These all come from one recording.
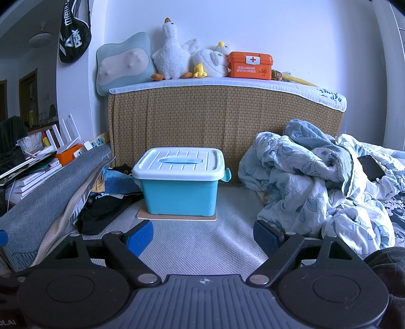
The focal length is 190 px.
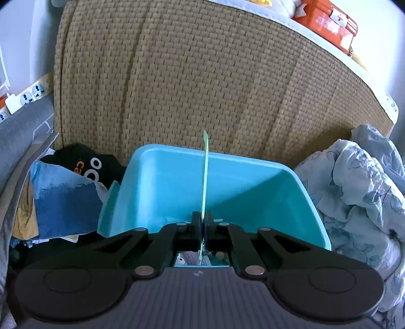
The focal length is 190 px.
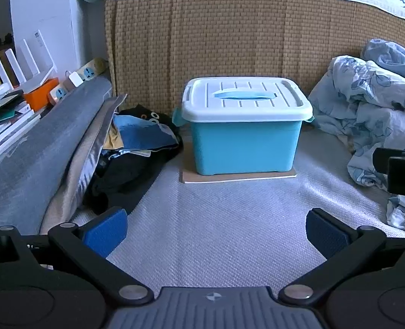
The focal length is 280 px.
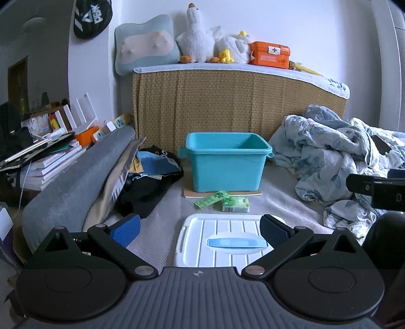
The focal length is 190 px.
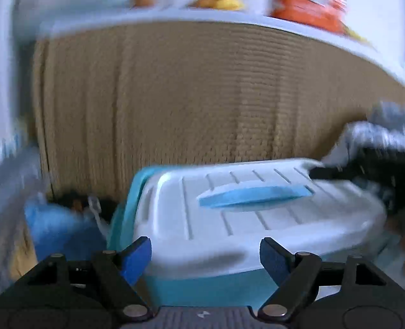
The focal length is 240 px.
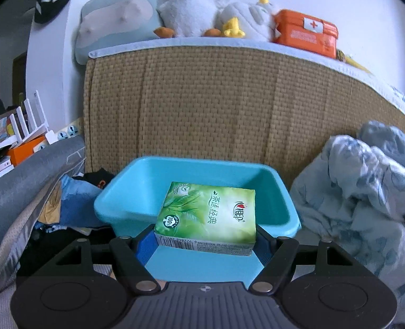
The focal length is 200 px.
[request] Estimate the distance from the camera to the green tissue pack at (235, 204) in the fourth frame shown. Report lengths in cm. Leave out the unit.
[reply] 49.7
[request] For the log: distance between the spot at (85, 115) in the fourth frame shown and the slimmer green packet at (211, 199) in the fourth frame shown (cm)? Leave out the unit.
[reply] 69.5
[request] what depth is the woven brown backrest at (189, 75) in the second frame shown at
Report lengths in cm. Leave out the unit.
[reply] 33.8
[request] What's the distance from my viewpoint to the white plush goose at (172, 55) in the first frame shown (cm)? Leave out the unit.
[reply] 69.8
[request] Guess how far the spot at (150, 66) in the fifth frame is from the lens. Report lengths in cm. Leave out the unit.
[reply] 41.8
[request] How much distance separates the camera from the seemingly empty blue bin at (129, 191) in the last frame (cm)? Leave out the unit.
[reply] 29.7
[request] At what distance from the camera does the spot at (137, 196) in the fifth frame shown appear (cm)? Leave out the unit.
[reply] 27.5
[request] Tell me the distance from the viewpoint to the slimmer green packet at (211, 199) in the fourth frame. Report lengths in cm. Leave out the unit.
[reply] 53.4
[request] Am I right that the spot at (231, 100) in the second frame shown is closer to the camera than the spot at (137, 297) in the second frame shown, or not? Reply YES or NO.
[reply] NO
